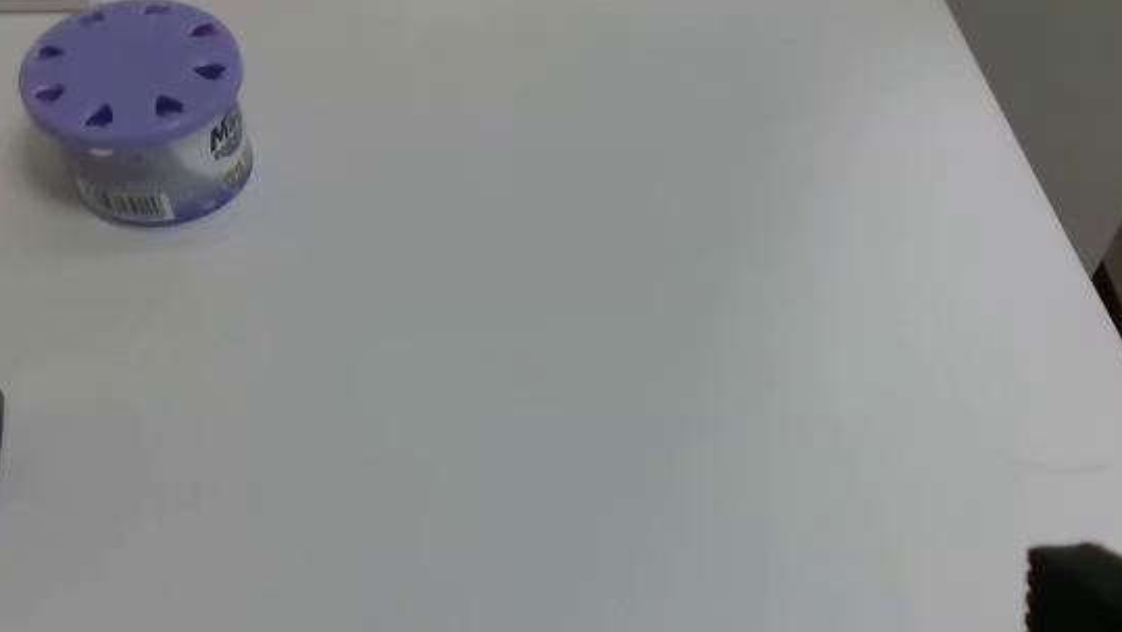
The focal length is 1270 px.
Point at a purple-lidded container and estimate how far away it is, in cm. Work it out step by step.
Position in the image: (136, 113)
Edge pixels: (121, 1), (148, 225)
Span in pixels = sqrt((148 - 121)^2 + (225 - 1)^2) = 226 px
Physical span: about 8.2 cm
Distance from the camera = focal length * physical span / span in pixels = 1270 * 8.2 / 226 = 46.1 cm
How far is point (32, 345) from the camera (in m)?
0.432
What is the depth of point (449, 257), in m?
0.473
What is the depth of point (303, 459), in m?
0.411
